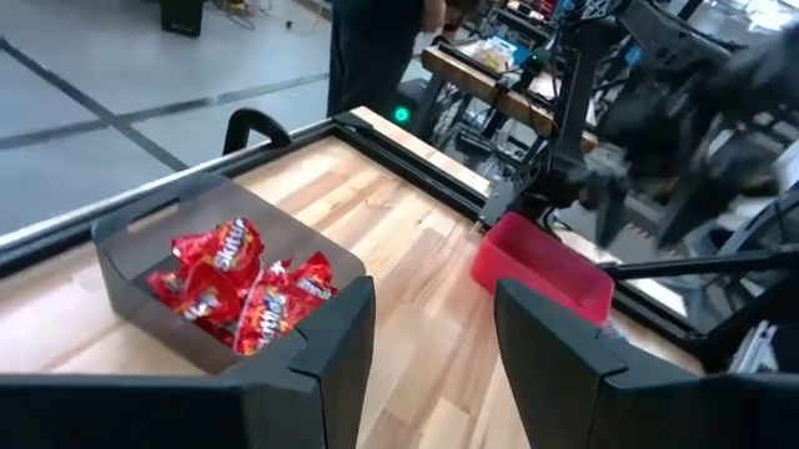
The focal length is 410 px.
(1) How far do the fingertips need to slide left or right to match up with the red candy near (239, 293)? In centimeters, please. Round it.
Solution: 15 cm left
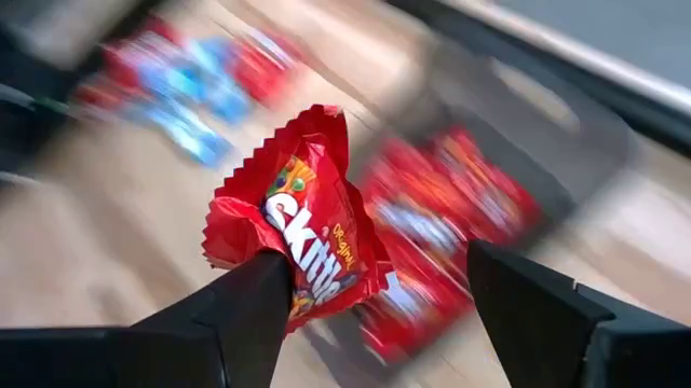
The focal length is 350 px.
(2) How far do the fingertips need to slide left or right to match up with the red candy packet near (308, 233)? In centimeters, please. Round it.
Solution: 2 cm left
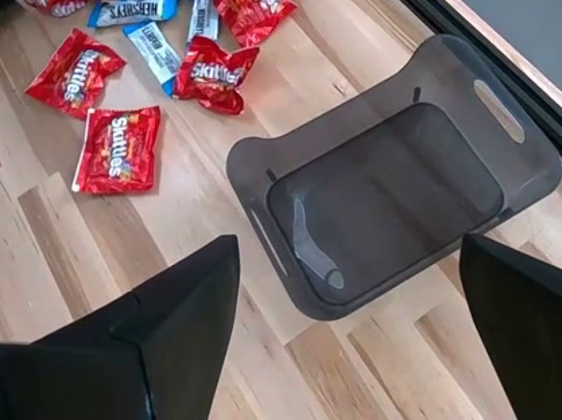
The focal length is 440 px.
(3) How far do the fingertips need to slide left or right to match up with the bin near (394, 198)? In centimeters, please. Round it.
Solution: 6 cm right
